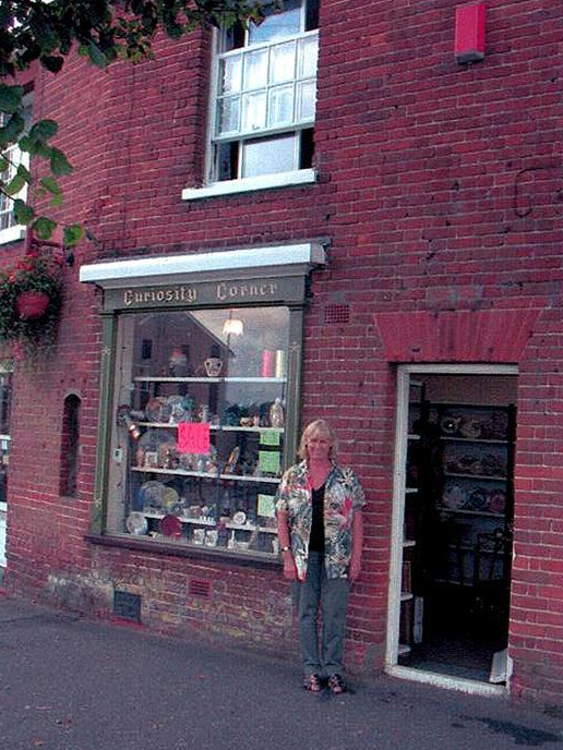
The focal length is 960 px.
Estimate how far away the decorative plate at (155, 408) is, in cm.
886.7
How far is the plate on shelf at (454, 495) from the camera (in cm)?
964.8
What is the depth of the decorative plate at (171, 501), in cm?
871.9
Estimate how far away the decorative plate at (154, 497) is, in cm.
884.4
